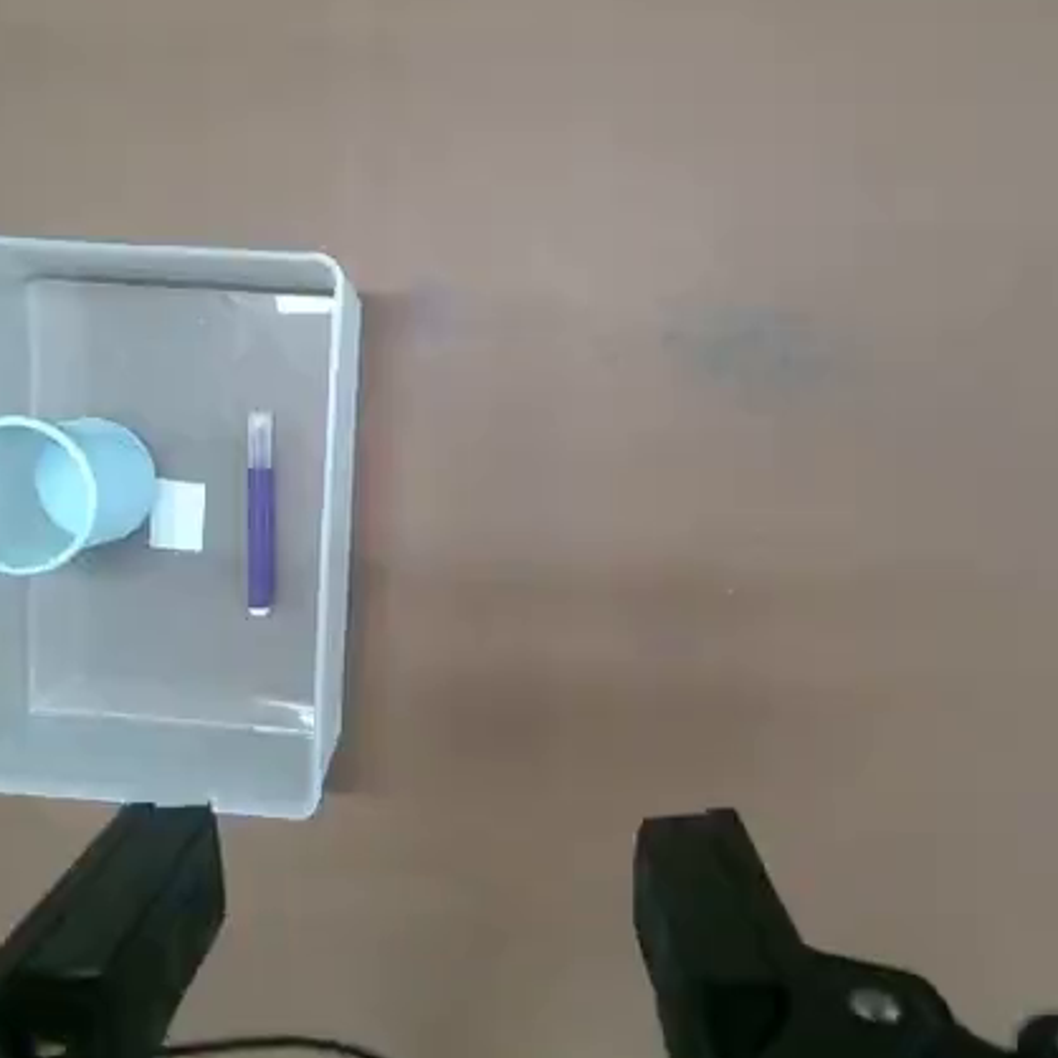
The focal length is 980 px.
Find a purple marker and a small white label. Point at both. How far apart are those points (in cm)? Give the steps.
Purple marker: pixel (261, 525), depth ≈ 64.4 cm
Small white label: pixel (180, 515), depth ≈ 64.9 cm
Offset in the image plane ≈ 5.5 cm
Depth offset = 64.9 - 64.4 = 0.5 cm
Straight-line distance = √(offset in the image plane² + depth offset²) = √(5.5² + 0.5²) = 5.5 cm
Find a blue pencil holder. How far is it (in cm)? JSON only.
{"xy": [29, 492], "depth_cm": 63.9}
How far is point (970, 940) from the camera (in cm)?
66.8
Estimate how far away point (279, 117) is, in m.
0.616
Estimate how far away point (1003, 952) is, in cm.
66.8
